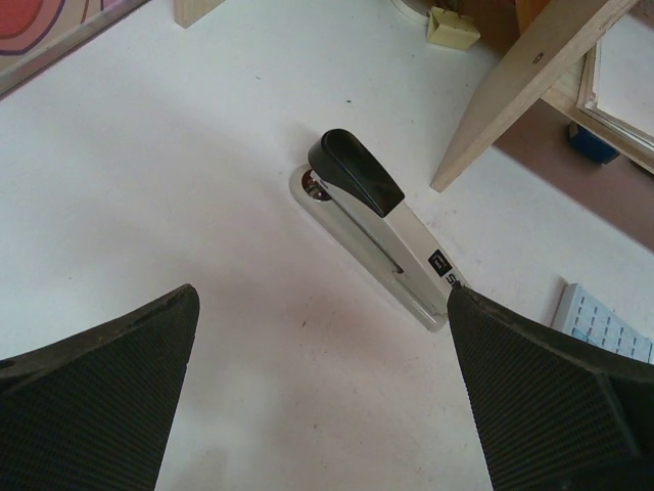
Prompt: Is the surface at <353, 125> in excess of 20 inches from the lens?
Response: no

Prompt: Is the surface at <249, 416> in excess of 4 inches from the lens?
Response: yes

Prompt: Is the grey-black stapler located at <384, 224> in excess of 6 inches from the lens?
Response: yes

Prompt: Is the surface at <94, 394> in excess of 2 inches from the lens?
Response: yes

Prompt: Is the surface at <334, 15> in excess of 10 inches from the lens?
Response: yes

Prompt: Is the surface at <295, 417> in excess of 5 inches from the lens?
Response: yes

